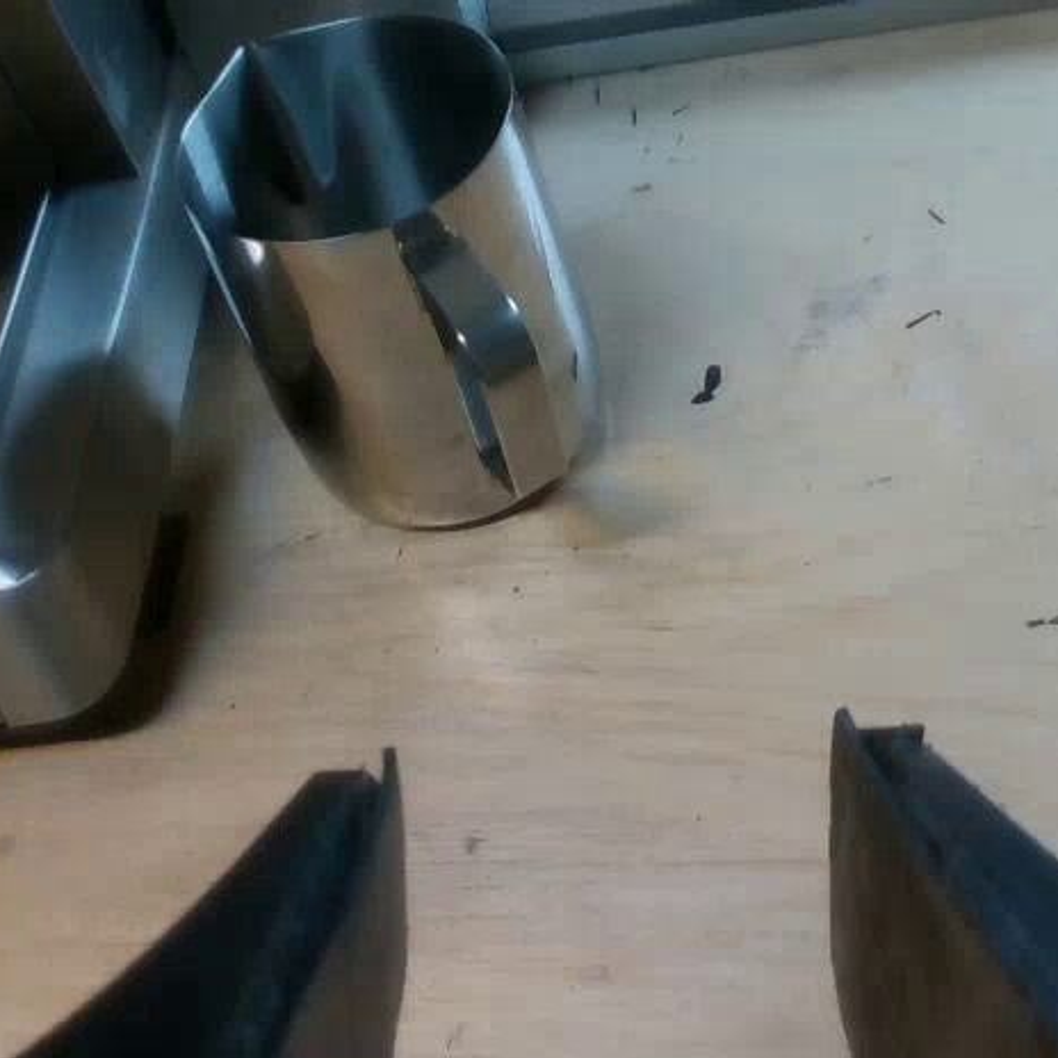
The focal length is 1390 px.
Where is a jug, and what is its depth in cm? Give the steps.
Pixel: (404, 297)
Endpoints: (242, 321), (550, 227)
Size in pixels = sqrt((550 - 242)^2 + (321 - 227)^2) = 322 px
True size: about 6.9 cm
Distance = focal length * true size / size in pixels = 1390 * 6.9 / 322 = 29.8 cm
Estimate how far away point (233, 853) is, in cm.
29.8
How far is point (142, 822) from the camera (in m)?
0.307
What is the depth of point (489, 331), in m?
0.261
